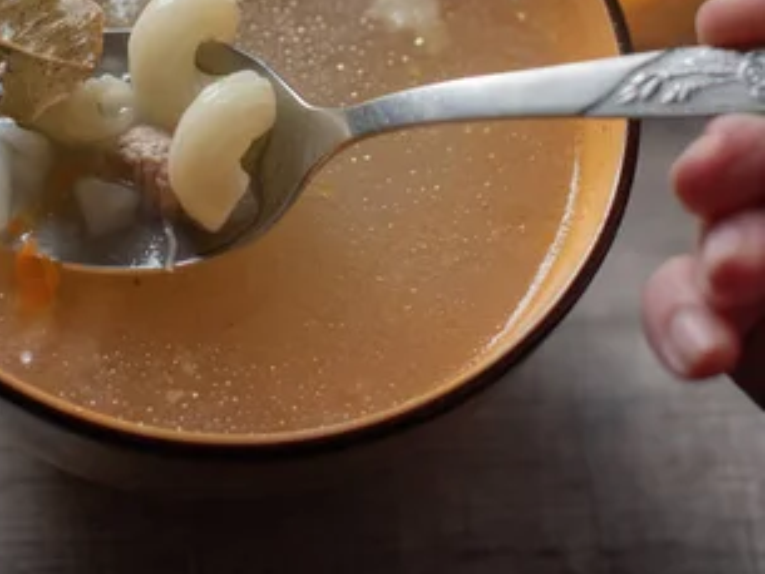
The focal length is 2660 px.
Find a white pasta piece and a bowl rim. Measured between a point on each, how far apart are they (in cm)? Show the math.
White pasta piece: pixel (219, 146), depth ≈ 42.3 cm
Bowl rim: pixel (129, 429), depth ≈ 39.4 cm
Difference in the image plane ≈ 4.2 cm
Depth difference = 42.3 − 39.4 = 2.9 cm
Total distance = √(difference in the image plane² + depth difference²) = √(4.2² + 2.9²) = 5.1 cm
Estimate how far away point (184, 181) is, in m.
0.42
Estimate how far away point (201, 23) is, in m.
0.43
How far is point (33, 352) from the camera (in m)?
0.42
